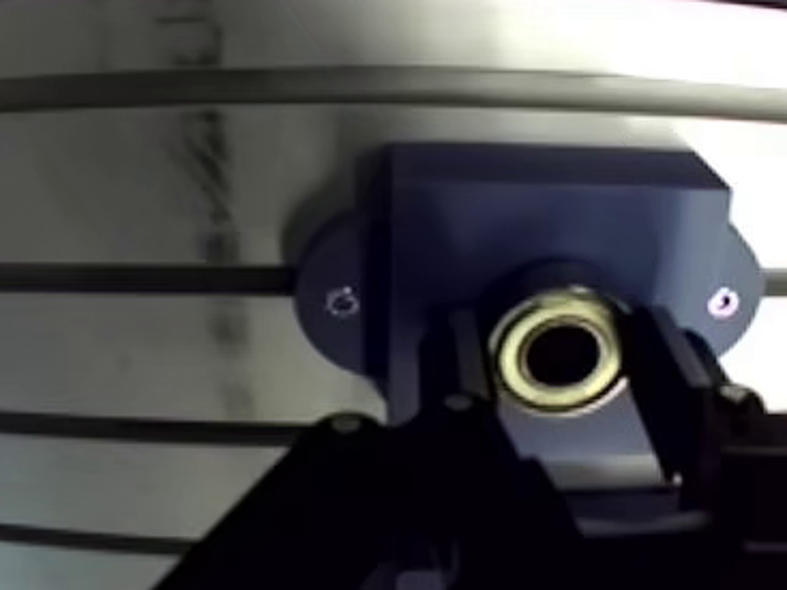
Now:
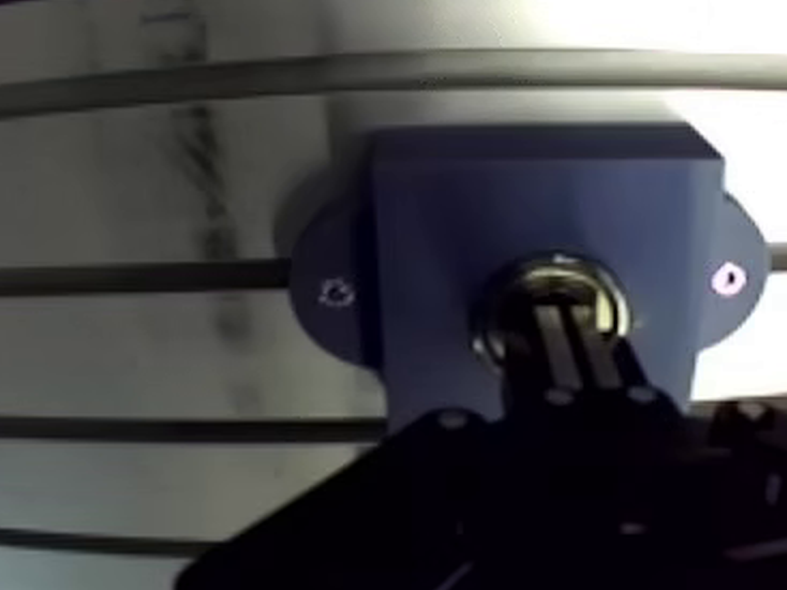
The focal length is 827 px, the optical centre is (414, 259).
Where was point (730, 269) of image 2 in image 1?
[725, 293]
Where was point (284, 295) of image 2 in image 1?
[288, 302]
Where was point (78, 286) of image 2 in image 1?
[73, 284]
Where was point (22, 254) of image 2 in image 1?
[18, 249]
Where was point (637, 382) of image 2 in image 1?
on the gripper
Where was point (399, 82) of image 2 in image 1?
[414, 98]
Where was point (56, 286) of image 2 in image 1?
[51, 283]
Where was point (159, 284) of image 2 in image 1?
[157, 285]
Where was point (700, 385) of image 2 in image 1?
hidden
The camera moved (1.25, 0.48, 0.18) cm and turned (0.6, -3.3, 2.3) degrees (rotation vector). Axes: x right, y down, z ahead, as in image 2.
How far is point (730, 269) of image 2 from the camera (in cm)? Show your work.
Same point in image 1: (725, 293)
Lens distortion: too large to triangulate
Depth by eye ≈ 19.3 cm
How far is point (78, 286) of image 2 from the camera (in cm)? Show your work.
Same point in image 1: (73, 284)
Lens distortion: too large to triangulate
Depth by eye ≈ 20.9 cm
